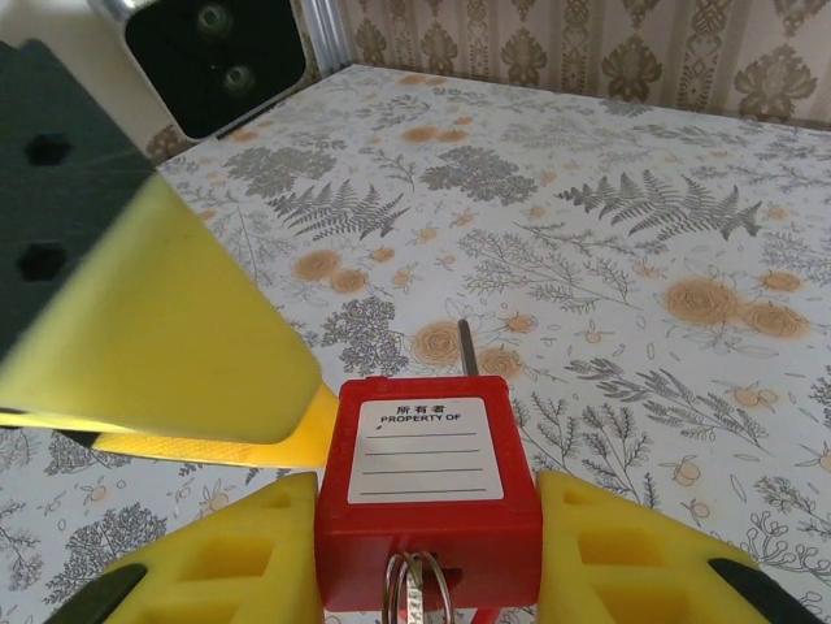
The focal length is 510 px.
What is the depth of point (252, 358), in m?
0.074
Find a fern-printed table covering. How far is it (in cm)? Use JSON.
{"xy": [630, 256], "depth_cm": 37.6}
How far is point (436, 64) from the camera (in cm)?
74.3
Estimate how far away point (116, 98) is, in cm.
61.8
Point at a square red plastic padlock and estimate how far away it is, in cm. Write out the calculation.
Position in the image: (429, 475)
Opposite edges: (321, 494), (536, 492)
Size in the image = sqrt((536 - 321)^2 + (494 - 492)^2) = 215 px
Actual size: about 3.7 cm
Distance = focal length * actual size / size in the image = 510 * 3.7 / 215 = 8.8 cm
